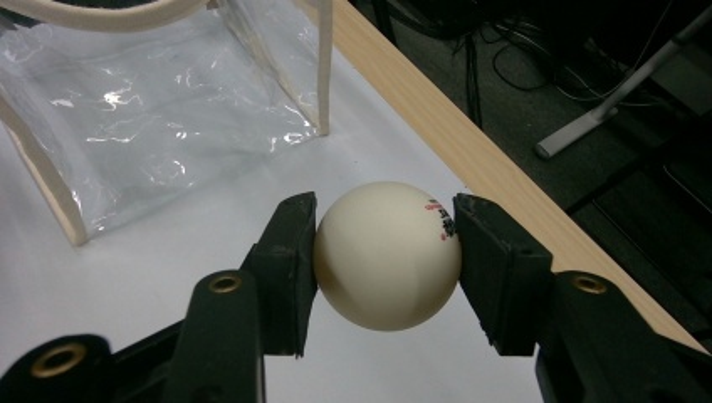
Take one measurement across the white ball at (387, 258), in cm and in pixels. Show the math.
Real size ≈ 3.9 cm
Endpoints: (387, 182), (387, 331)
Apparent size = 331 - 182 = 149 px
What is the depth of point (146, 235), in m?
0.301
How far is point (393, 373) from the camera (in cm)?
28.2
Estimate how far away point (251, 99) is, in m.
0.395
